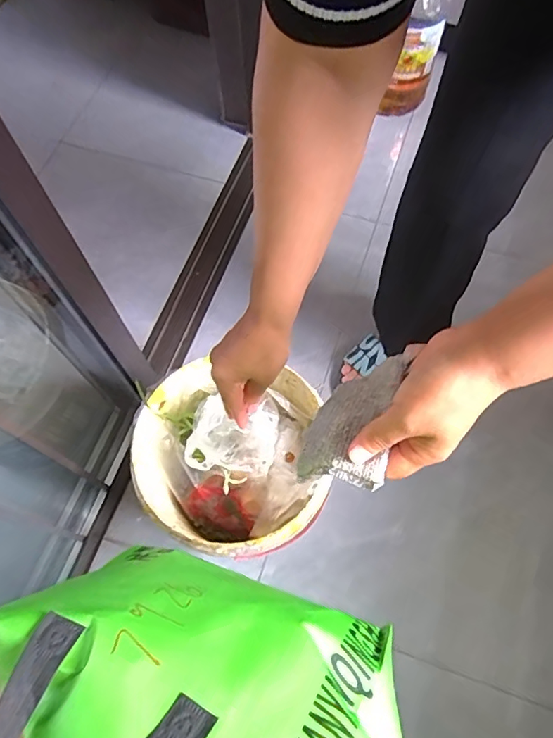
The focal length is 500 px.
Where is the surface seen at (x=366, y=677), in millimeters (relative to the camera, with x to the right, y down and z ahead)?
(65, 224, 367)

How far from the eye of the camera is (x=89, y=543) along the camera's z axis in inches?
33.15

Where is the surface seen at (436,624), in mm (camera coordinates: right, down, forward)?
(262, 419, 826)

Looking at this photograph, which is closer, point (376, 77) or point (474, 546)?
point (376, 77)

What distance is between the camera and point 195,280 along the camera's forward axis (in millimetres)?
1080

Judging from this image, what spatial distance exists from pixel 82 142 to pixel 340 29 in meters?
1.118

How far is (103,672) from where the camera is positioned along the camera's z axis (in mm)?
283

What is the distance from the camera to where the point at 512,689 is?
76.7cm

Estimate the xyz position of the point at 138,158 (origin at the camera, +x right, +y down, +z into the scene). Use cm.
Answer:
(-33.9, -51.9, 124.3)

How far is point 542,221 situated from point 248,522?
0.984 m

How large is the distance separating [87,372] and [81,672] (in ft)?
1.982

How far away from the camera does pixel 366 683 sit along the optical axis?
1.193 ft

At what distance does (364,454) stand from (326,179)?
20.9 cm

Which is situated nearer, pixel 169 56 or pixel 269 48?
pixel 269 48

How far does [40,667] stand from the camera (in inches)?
11.28

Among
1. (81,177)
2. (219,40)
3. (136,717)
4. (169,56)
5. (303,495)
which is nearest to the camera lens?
(136,717)

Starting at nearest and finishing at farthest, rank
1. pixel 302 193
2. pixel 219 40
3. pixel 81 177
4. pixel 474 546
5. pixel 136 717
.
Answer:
pixel 136 717 < pixel 302 193 < pixel 474 546 < pixel 219 40 < pixel 81 177

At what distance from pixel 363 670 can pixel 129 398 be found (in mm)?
654

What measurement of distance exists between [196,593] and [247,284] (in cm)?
79.3

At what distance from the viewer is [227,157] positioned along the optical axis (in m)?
1.267

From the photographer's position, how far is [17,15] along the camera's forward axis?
151.1cm

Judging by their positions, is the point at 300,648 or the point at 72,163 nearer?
the point at 300,648

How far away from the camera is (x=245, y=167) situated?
47.04 inches
